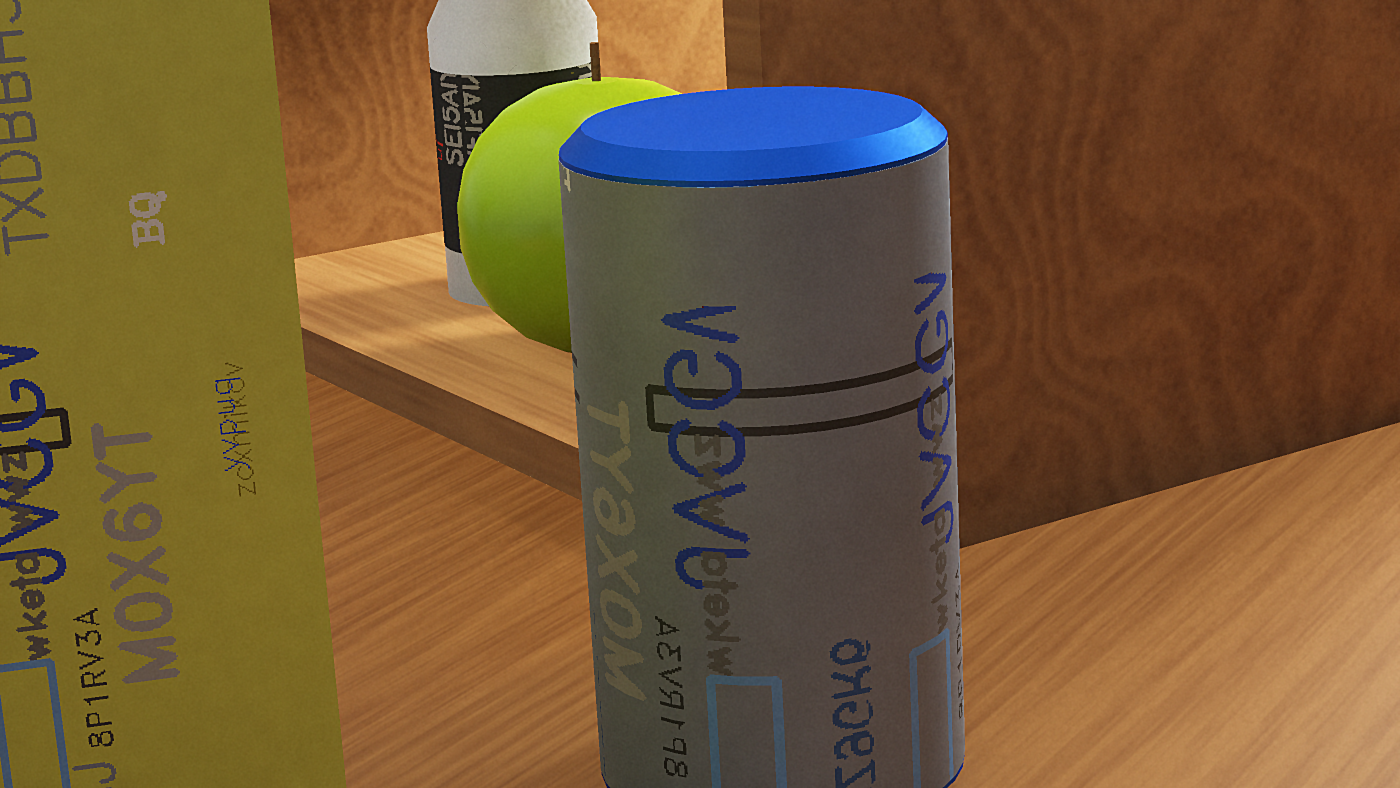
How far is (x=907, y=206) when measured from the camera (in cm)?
43.4

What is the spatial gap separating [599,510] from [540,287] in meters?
0.240

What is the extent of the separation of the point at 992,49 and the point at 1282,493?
131mm

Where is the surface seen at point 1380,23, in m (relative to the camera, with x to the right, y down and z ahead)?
(0.163, -0.089, 0.638)

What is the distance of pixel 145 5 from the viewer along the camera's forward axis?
0.366 m

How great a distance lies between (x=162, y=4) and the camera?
36.6 centimetres

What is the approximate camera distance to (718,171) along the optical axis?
1.390 ft

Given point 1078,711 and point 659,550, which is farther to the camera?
point 1078,711

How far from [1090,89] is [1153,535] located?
0.331ft

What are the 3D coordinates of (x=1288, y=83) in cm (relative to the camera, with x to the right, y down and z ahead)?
(13.8, -7.3, 62.6)

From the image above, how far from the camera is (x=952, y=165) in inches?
22.66

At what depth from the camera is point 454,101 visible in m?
0.768

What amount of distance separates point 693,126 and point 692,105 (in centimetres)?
2.0

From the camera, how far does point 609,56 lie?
90.4 cm

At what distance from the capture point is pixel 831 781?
1.484ft

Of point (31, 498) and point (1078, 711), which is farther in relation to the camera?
point (1078, 711)

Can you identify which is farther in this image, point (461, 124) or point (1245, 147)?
point (461, 124)

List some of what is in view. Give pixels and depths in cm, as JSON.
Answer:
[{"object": "can", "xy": [767, 438], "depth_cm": 43.4}]
